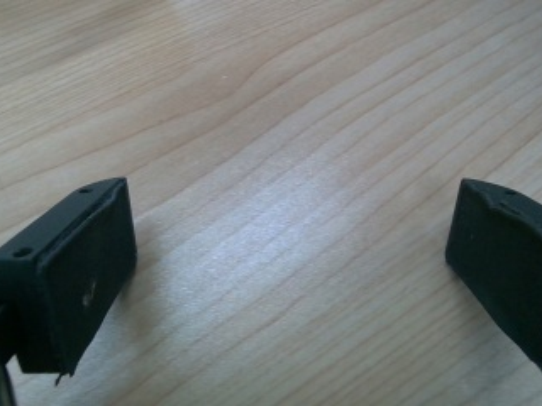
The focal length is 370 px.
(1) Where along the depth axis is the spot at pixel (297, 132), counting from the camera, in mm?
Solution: 119
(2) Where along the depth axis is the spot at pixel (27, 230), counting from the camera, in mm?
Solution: 67
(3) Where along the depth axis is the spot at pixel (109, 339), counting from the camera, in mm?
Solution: 92
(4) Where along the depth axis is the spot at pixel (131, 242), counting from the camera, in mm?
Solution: 96
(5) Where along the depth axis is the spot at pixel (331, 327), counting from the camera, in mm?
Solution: 94
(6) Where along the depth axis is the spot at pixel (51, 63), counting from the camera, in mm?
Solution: 128
